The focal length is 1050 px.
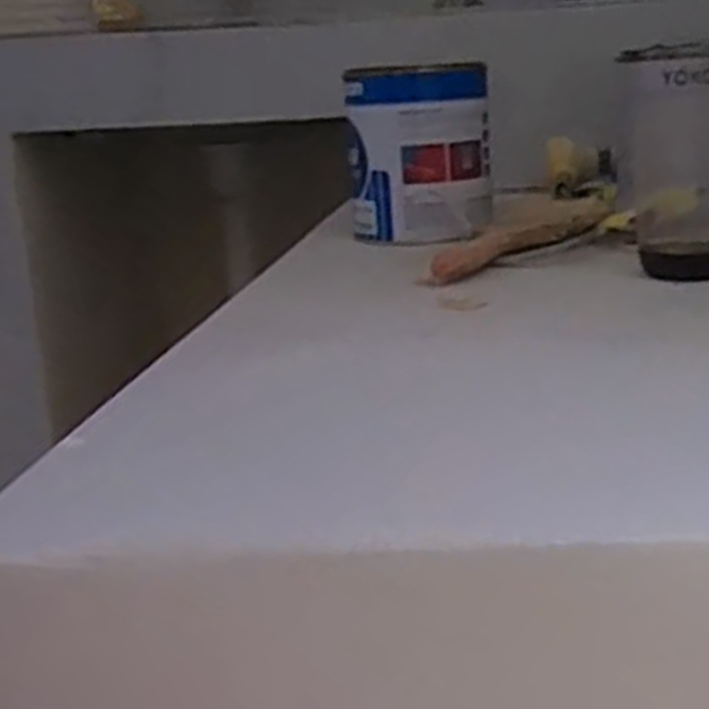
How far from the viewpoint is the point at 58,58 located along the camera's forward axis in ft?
3.539

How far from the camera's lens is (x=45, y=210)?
1.140 m

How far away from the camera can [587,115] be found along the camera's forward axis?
3.259ft

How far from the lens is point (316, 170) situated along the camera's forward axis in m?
1.205

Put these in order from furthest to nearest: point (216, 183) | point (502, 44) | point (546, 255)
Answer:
point (216, 183) > point (502, 44) > point (546, 255)

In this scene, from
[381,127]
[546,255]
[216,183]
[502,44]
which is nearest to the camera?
[546,255]

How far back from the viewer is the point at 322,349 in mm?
477

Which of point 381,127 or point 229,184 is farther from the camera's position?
point 229,184

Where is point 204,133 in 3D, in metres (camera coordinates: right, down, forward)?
(-0.160, -0.239, 1.133)

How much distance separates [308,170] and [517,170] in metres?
0.295

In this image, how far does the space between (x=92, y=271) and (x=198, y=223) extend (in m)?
0.129

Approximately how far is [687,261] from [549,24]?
483 millimetres

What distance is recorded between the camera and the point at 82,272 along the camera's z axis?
3.923 ft

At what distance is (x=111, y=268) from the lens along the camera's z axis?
1212 mm

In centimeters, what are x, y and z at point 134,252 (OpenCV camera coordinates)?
(-24.8, -11.7, 120.6)

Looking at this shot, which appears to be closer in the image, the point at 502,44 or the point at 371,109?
the point at 371,109

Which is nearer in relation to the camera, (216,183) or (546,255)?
(546,255)

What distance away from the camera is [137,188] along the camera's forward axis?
1156mm

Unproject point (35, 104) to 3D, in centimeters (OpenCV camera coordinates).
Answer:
(-33.0, -26.1, 110.7)

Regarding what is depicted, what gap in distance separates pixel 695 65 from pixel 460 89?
0.168 m

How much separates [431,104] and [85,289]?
61.9cm

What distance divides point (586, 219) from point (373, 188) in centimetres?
15.2

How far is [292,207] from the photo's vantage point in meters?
1.232
